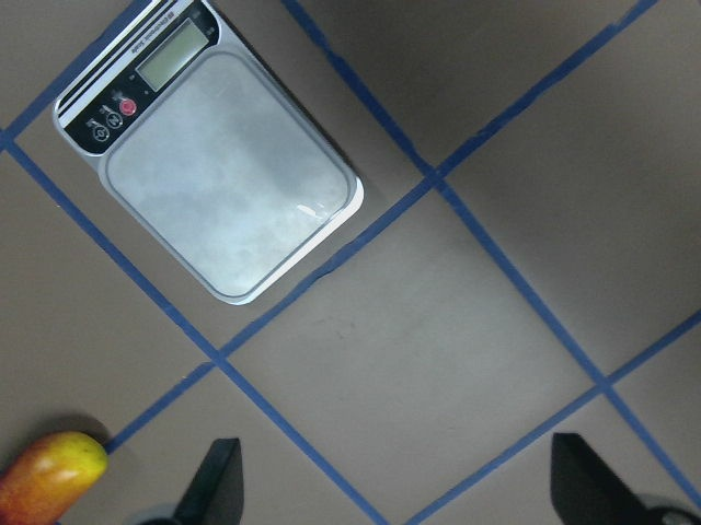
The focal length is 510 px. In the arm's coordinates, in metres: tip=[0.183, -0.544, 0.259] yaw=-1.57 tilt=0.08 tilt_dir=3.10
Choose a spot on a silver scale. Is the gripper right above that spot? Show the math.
Silver scale: at (186, 126)
Spot straight below the gripper: (371, 271)
Gap right in the image ~ -0.130 m
Gap up in the image ~ 0.116 m
Image right, in the arm's axes = (cos(yaw), sin(yaw)) = (cos(-1.57), sin(-1.57)) = (0.001, -1.000)
Image up, in the arm's axes = (-sin(yaw), cos(yaw)) = (1.000, 0.001)
Move = gap right * image right + gap up * image up = -0.130 * (0.001, -1.000) + 0.116 * (1.000, 0.001) = (0.116, 0.130) m
New position = tip + move = (0.183, -0.544) + (0.116, 0.130) = (0.299, -0.414) m
Distance to move = sqrt(0.116**2 + 0.130**2) = 0.174 m
Lined up (within 0.02 m)? 0.174 >= 0.02, so no
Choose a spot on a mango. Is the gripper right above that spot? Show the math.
Mango: at (55, 470)
Spot straight below the gripper: (371, 271)
Gap right in the image ~ -0.258 m
Gap up in the image ~ -0.151 m
Image right, in the arm's axes = (cos(yaw), sin(yaw)) = (cos(-1.57), sin(-1.57)) = (0.001, -1.000)
Image up, in the arm's axes = (-sin(yaw), cos(yaw)) = (1.000, 0.001)
Move = gap right * image right + gap up * image up = -0.258 * (0.001, -1.000) + (-0.151) * (1.000, 0.001) = (-0.151, 0.258) m
New position = tip + move = (0.183, -0.544) + (-0.151, 0.258) = (0.032, -0.286) m
Distance to move = sqrt((-0.151)**2 + 0.258**2) = 0.299 m
Lined up (within 0.02 m)? 0.299 >= 0.02, so no
